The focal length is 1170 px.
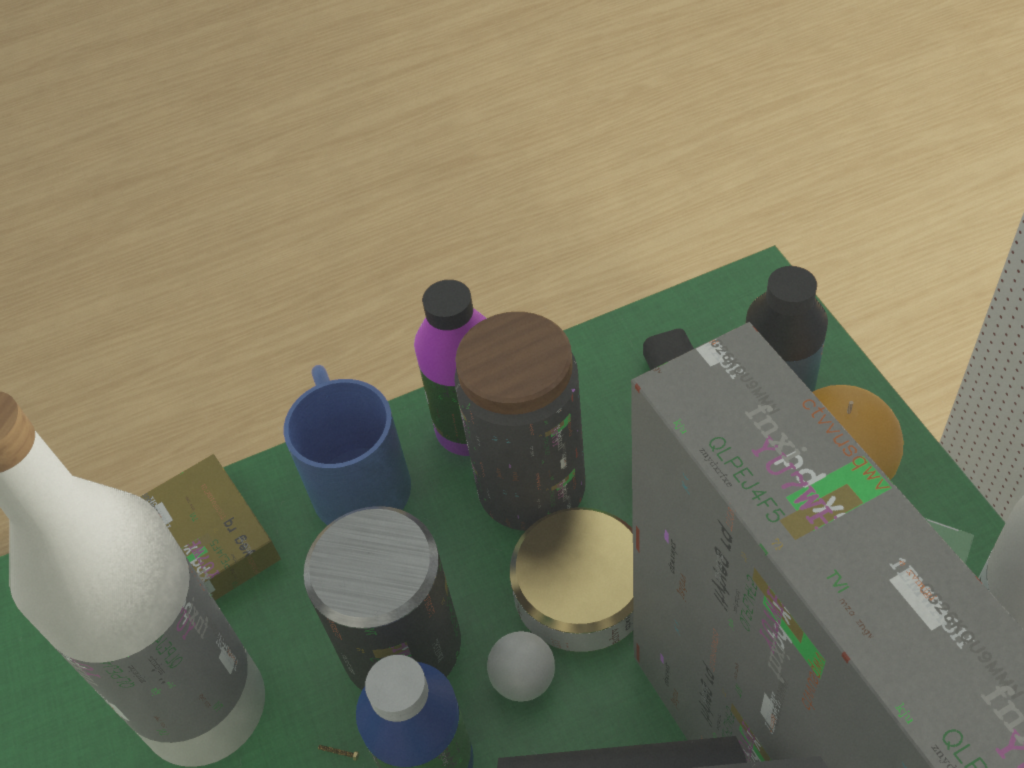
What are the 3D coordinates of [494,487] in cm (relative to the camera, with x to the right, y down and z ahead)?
(-1.1, 6.4, 72.4)

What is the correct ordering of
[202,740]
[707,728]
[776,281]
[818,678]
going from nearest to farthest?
[818,678] < [707,728] < [202,740] < [776,281]

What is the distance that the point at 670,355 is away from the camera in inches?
31.87

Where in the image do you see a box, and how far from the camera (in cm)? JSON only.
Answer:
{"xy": [213, 526], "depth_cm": 75.5}

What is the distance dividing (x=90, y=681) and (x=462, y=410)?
0.808 feet

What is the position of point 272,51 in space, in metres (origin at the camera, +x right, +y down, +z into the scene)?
(-0.433, -0.601, 2.116)

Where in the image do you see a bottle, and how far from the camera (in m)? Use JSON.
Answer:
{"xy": [412, 717], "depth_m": 0.590}

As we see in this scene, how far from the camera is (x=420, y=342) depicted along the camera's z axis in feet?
2.404

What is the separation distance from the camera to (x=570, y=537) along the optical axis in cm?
71.8

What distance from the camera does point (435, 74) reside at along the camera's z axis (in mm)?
2036

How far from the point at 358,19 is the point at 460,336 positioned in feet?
5.219

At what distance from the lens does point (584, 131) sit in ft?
6.283

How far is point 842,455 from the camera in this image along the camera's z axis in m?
0.451

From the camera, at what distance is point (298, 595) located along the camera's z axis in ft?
2.459

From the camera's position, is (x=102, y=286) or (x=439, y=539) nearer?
(x=439, y=539)

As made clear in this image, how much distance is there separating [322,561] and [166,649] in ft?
0.310

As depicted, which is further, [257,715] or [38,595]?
[257,715]

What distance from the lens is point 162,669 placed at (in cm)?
59.2

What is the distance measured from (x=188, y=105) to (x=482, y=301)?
71.8cm
